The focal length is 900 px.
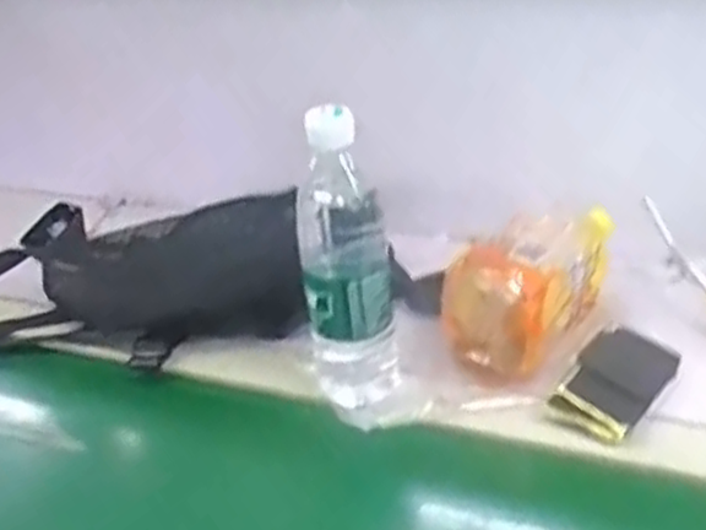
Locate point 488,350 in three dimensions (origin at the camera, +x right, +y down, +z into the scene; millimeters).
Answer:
(101, 64, 674)

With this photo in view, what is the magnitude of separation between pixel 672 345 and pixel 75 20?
52.0cm

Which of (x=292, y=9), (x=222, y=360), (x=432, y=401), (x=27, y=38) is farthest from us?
(x=292, y=9)

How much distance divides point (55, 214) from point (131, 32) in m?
0.277

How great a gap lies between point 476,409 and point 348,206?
0.180m

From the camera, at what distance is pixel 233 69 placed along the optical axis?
101.7 centimetres

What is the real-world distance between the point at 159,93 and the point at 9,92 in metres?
0.269

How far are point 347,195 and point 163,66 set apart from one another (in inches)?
13.26

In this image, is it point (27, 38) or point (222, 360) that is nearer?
point (27, 38)

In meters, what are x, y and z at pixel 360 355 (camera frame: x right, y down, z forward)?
(0.006, 0.067, 0.672)

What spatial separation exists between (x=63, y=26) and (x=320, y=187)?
0.228 m

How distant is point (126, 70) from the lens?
83.6cm

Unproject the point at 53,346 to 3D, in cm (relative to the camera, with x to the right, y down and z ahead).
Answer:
(-27.0, 7.3, 81.0)

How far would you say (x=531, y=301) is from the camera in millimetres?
667

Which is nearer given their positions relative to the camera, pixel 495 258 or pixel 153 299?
pixel 495 258

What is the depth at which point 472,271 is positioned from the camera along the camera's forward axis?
2.256 feet

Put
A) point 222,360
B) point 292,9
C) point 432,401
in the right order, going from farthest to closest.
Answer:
1. point 292,9
2. point 222,360
3. point 432,401

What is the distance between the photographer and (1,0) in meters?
0.525

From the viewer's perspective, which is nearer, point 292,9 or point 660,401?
point 660,401

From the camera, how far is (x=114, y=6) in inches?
28.09

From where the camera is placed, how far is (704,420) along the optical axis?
647mm

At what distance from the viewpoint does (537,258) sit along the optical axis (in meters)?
0.671

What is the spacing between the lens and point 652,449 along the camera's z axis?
24.35 inches
